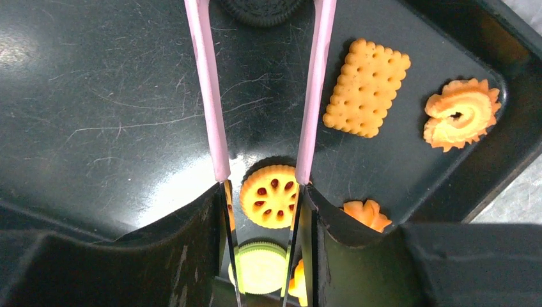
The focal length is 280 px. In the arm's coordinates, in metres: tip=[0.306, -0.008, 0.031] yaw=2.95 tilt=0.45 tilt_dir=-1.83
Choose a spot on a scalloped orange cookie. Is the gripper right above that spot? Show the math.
Scalloped orange cookie: pixel (373, 70)
Going straight down, the gripper lands at: (265, 174)
Offset right in the image ≈ 0.055 m
Offset up in the image ≈ 0.059 m
Image right, in the arm's axes = (cos(yaw), sin(yaw)) = (cos(2.95), sin(2.95)) = (-0.982, 0.190)
Image up, in the arm's axes = (-sin(yaw), cos(yaw)) = (-0.190, -0.982)
Move = offset right * image right + offset up * image up = 0.055 * (-0.982, 0.190) + 0.059 * (-0.190, -0.982) = (-0.065, -0.047) m
New position = tip + move = (0.306, -0.008) + (-0.065, -0.047) = (0.241, -0.055) m
Distance to move = sqrt((-0.065)^2 + (-0.047)^2) = 0.080 m
Lined up (within 0.02 m)? 0.080 >= 0.02, so no
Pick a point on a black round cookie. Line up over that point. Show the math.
Black round cookie: pixel (260, 13)
Going straight down, the gripper lands at: (265, 174)
Offset right in the image ≈ -0.001 m
Offset up in the image ≈ 0.084 m
Image right, in the arm's axes = (cos(yaw), sin(yaw)) = (cos(2.95), sin(2.95)) = (-0.982, 0.190)
Image up, in the arm's axes = (-sin(yaw), cos(yaw)) = (-0.190, -0.982)
Move = offset right * image right + offset up * image up = -0.001 * (-0.982, 0.190) + 0.084 * (-0.190, -0.982) = (-0.015, -0.083) m
New position = tip + move = (0.306, -0.008) + (-0.015, -0.083) = (0.291, -0.091) m
Distance to move = sqrt((-0.015)^2 + (-0.083)^2) = 0.084 m
Lined up before moving (within 0.02 m)? 0.084 >= 0.02, so no
